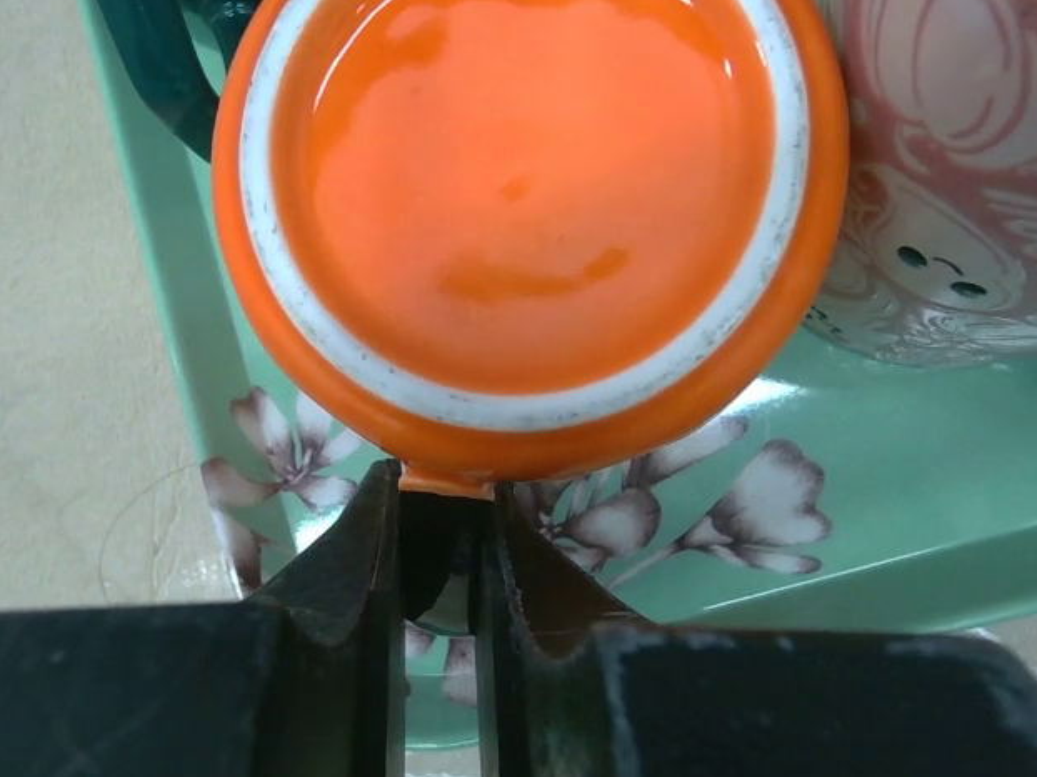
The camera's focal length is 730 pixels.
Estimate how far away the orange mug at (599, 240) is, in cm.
9.5
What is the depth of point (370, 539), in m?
0.09
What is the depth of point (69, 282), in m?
0.21
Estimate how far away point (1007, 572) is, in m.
0.15
